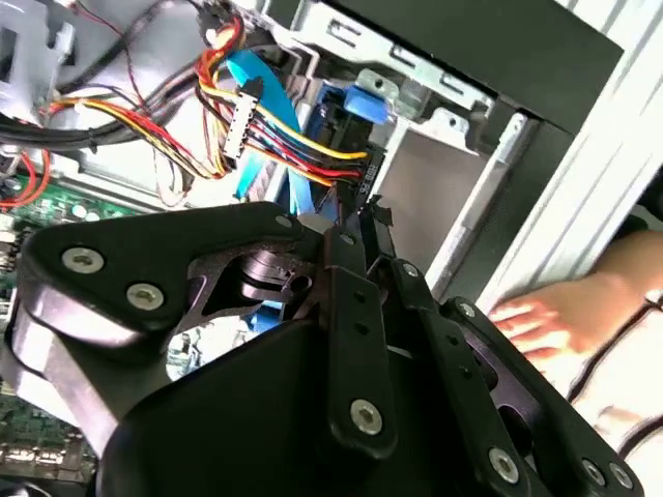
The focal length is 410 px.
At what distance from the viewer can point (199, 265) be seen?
0.09m

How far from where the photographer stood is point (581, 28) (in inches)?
5.75

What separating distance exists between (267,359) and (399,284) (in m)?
0.05

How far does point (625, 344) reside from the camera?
40.0 cm

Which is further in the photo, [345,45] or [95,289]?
[345,45]

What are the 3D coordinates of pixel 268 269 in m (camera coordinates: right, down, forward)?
(-0.016, 0.006, 0.110)

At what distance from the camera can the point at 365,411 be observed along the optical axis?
65 millimetres

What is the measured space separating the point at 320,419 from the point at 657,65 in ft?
1.40

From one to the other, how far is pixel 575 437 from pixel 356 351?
54 millimetres

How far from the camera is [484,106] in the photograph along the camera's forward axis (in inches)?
6.27

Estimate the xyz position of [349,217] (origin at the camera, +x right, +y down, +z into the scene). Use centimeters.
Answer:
(0.7, -1.0, 14.6)

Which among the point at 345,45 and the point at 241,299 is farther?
the point at 345,45

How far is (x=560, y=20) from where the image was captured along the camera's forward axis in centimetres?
14.4

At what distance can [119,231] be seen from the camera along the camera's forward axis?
78mm

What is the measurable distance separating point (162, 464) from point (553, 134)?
177 millimetres

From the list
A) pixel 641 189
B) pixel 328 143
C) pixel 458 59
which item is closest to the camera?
pixel 458 59

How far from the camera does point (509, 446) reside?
7.2cm

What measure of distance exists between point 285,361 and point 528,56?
0.461 feet

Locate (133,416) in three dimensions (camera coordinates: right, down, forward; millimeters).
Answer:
(-27, 24, 56)

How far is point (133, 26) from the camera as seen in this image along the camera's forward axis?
10.72 inches

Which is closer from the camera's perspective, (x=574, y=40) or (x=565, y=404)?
(x=565, y=404)

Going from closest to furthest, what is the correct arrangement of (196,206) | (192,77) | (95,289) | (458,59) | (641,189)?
1. (95,289)
2. (458,59)
3. (192,77)
4. (196,206)
5. (641,189)

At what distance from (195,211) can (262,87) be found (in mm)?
85
